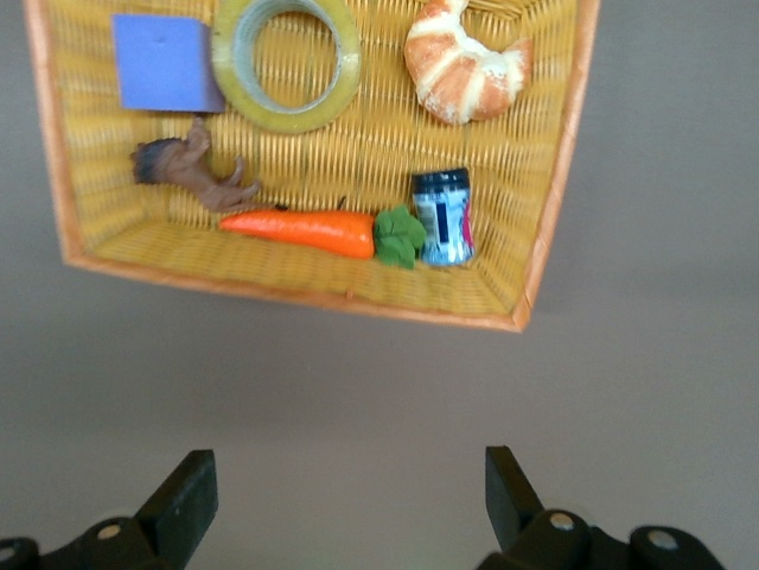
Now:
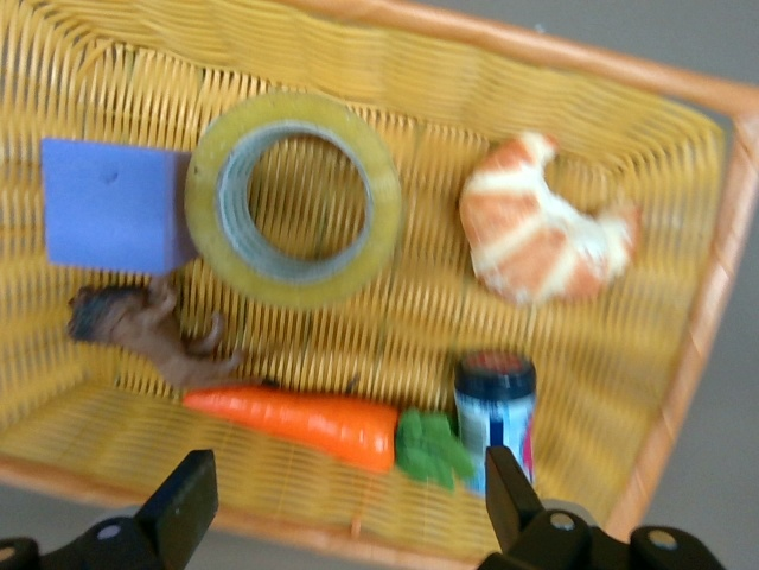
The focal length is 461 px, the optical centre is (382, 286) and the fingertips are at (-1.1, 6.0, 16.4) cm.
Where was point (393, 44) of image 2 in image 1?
out of view
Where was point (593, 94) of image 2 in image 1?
out of view
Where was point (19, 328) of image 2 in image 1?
[101, 170]
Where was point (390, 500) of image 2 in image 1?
[373, 279]
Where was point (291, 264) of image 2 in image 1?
[288, 109]
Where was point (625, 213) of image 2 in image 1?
[520, 44]
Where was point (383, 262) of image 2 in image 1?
[352, 94]
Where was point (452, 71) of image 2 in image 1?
out of view
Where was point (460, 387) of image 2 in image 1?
[415, 187]
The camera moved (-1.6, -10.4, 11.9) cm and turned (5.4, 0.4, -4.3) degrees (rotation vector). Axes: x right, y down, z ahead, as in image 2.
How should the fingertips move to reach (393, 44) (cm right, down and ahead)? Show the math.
Match in image 1: out of view, so can't triangulate
Depth by eye: about 21.3 cm
Right of the camera = (x - centre x) * depth / focal length = (393 - 382) * 21.3 / 461 = 0.5 cm
Down from the camera = (y - centre y) * depth / focal length = (44 - 286) * 21.3 / 461 = -11.2 cm
Offset = (right, down, depth) - fingertips = (0.5, -11.2, 21.3) - (-1.1, 6.0, 16.4) = (1.6, -17.2, 4.9) cm
Between the fingers? no
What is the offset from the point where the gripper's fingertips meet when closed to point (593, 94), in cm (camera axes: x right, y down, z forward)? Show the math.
Match in image 1: out of view, so can't triangulate
Depth by eye: about 21.5 cm
Right of the camera: about 10.0 cm
Down from the camera: about -9.1 cm
Offset = (right, down, depth) - fingertips = (10.0, -9.1, 21.5) - (-1.1, 6.0, 16.4) = (11.1, -15.1, 5.1) cm
Between the fingers? no
